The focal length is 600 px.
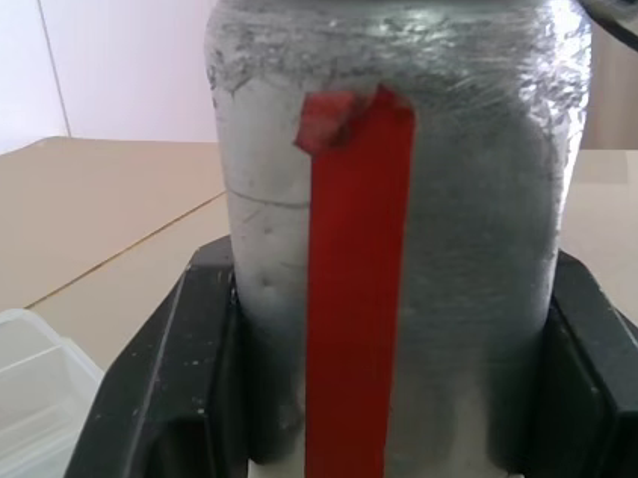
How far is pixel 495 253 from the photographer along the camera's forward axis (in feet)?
0.20

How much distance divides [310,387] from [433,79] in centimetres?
3.5

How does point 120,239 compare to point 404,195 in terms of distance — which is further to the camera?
point 120,239

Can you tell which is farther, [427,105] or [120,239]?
[120,239]

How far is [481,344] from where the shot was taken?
6.6 centimetres

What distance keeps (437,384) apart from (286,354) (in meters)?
0.02

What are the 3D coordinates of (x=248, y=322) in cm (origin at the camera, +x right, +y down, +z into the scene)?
(-0.8, 1.0, 7.2)

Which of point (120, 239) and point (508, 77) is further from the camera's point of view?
point (120, 239)

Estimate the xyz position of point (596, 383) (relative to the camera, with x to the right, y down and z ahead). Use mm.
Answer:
(29, 15, 63)

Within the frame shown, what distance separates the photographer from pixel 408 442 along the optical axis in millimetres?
70

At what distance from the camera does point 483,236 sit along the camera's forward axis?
0.198 feet

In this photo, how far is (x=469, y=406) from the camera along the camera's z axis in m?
0.07

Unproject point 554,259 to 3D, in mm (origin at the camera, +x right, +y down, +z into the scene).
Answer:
(26, 2, 67)

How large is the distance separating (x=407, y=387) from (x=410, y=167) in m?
0.03

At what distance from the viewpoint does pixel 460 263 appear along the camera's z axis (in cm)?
6.1

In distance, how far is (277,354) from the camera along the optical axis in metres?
0.07

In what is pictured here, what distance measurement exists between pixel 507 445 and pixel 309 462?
2.5 cm

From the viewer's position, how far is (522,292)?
0.07 meters

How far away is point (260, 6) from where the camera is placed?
5.9 cm
